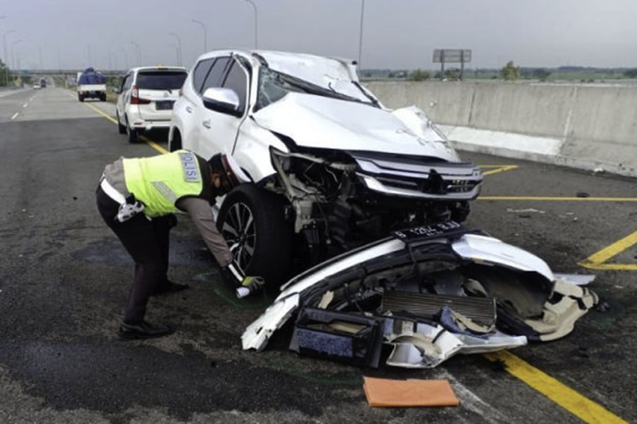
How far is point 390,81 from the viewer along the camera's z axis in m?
15.9

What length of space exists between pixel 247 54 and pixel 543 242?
3.51m

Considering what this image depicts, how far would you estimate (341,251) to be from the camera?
161 inches

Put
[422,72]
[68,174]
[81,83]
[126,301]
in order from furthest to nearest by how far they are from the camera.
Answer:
[422,72] → [81,83] → [68,174] → [126,301]

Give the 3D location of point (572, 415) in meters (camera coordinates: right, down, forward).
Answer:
(1.29, 1.03, 2.93)

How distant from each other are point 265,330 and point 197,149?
9.30 feet

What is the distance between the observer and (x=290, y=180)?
423 centimetres

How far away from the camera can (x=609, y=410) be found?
297cm

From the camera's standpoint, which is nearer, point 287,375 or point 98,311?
point 287,375

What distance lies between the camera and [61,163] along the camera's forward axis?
436 inches

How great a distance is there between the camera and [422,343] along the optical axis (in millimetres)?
3404

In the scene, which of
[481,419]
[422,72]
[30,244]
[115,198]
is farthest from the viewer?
[422,72]

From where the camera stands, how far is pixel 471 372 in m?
3.35

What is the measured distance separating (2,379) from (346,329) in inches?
76.5

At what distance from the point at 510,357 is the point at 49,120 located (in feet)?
72.4

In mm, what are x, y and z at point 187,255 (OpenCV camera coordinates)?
(-1238, 413, 5441)

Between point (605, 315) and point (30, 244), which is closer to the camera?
point (605, 315)

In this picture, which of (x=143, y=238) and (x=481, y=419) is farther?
(x=143, y=238)

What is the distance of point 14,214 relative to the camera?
6961 mm

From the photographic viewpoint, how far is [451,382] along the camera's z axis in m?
3.24

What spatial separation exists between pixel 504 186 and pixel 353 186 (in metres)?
5.27

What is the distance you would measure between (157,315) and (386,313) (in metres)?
1.64

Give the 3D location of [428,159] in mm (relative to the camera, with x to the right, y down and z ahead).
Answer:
(783, -372, 4109)
